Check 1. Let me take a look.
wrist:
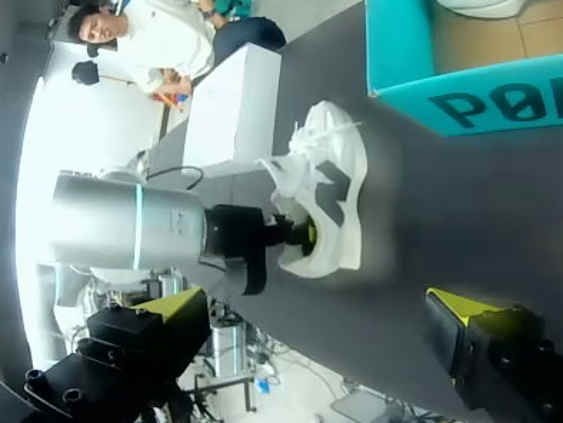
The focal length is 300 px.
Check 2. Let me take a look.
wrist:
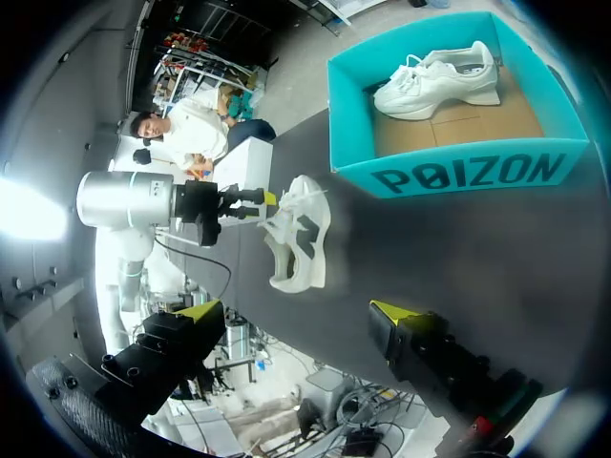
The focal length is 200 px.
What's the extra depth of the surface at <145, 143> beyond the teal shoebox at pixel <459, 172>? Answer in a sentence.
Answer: The extra depth of the surface at <145, 143> over the teal shoebox at pixel <459, 172> is 317.4 cm.
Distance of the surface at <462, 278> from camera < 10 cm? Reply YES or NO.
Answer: NO
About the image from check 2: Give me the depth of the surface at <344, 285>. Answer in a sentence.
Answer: The camera sees the surface at <344, 285> at a depth of 42.7 cm.
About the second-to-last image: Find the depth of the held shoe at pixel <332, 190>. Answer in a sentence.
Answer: The camera sees the held shoe at pixel <332, 190> at a depth of 44.4 cm.
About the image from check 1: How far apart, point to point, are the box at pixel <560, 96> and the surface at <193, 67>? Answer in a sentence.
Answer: A straight line from the box at pixel <560, 96> to the surface at <193, 67> would be 162.6 cm long.
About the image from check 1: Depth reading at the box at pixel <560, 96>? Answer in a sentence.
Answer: The distance from the camera to the box at pixel <560, 96> is 16.1 cm.
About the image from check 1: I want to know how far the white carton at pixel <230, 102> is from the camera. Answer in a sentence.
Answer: Along the camera's viewing axis, the white carton at pixel <230, 102> is 66.8 cm out.
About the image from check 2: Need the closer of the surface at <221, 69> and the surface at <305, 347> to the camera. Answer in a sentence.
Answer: Of the surface at <221, 69> and the surface at <305, 347>, the camera is closer to the surface at <305, 347>.
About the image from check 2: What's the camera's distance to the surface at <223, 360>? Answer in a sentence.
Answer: The distance between the lens and the surface at <223, 360> is 265.6 cm.
